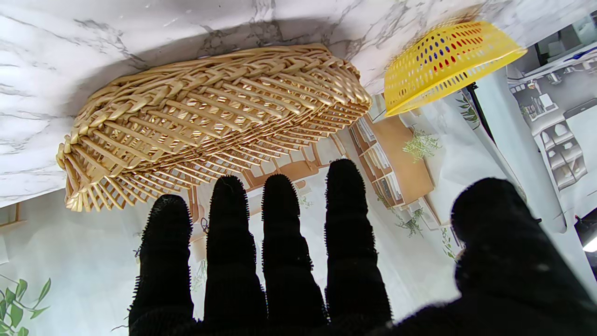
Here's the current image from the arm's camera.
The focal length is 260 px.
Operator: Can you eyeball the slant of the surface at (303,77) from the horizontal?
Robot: Approx. 72°
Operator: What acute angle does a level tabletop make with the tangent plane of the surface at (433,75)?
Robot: Approx. 64°
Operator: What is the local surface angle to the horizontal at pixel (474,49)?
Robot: Approx. 65°
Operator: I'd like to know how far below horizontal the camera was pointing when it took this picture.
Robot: Approx. 3°
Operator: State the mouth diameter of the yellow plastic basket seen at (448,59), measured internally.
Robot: Approx. 0.16 m
